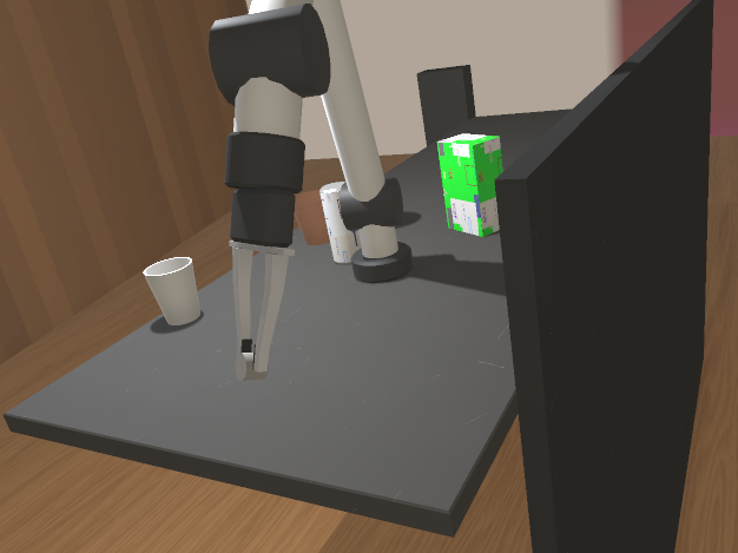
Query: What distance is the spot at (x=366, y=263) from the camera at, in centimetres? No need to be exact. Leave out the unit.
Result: 105
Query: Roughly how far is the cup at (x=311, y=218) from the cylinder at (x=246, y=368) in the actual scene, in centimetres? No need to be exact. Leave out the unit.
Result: 68
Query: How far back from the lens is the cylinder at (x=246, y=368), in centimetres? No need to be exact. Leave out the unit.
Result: 60
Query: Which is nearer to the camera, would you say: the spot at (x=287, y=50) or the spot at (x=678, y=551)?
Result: spot at (x=287, y=50)
